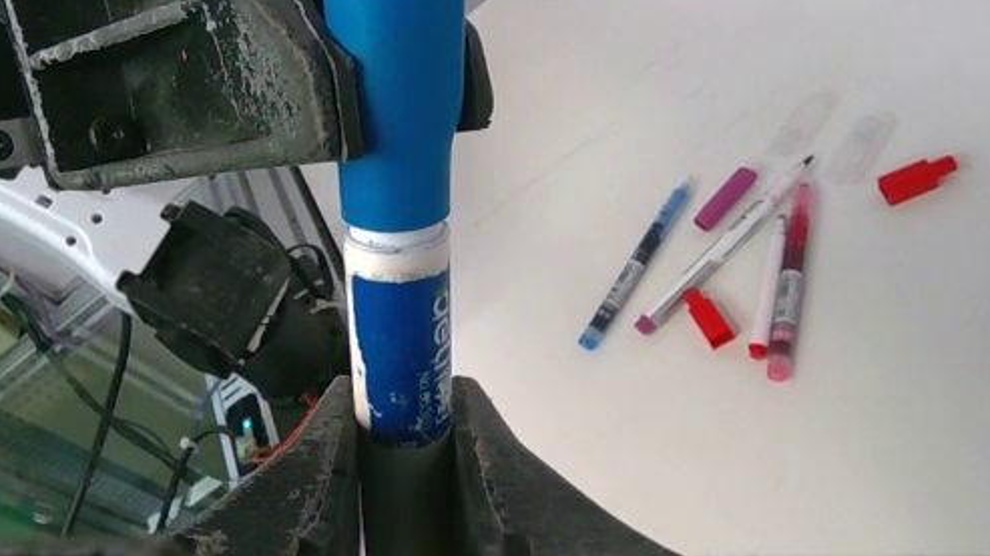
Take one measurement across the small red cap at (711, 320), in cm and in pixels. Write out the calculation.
Actual size ≈ 3.5 cm
Opposite edges: (691, 289), (727, 343)
Apparent size = √((727 - 691)² + (343 - 289)²) = 65 px
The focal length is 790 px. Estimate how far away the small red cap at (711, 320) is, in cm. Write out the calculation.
Depth = focal length · actual size / apparent size = 790 · 3.5 / 65 = 42.5 cm
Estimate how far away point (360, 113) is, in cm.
9.4
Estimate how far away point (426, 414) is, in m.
0.113
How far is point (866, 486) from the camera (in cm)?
33.5
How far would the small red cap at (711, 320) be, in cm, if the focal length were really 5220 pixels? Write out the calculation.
Depth = focal length · actual size / apparent size = 5220 · 3.5 / 65 = 281.1 cm
